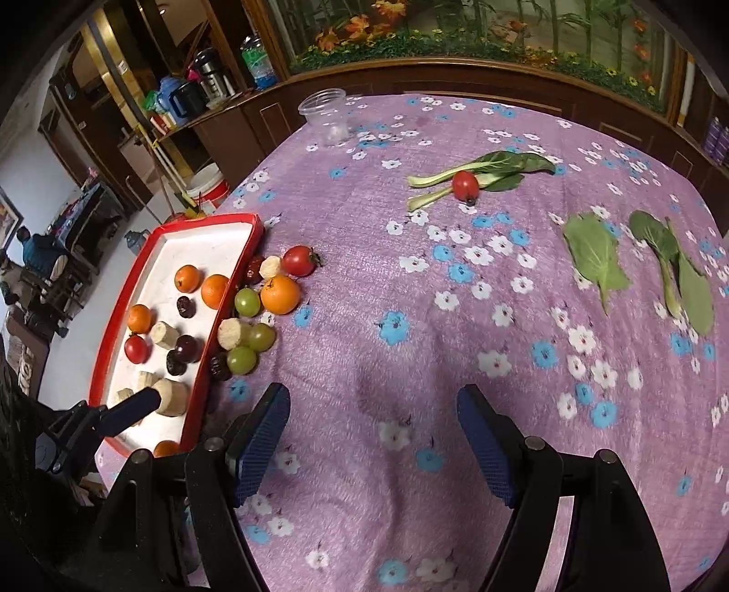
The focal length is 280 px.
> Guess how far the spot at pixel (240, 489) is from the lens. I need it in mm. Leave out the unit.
63
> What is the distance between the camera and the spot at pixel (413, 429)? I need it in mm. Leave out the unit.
182
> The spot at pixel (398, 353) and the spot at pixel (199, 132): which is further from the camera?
spot at pixel (199, 132)
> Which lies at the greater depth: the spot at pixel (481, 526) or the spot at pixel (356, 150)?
spot at pixel (356, 150)
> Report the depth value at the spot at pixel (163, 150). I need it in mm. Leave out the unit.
1305
